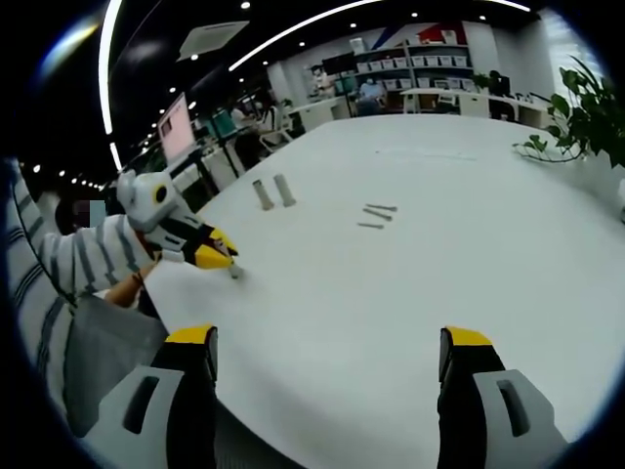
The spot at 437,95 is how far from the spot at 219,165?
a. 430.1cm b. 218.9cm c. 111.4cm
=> a
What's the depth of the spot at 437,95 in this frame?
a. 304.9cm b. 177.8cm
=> a
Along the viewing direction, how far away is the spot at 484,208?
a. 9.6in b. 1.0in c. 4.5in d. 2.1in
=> a
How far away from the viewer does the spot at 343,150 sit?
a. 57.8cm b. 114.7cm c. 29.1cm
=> a
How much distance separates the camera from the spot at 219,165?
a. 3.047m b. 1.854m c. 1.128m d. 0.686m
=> b
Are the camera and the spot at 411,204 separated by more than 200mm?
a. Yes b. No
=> a
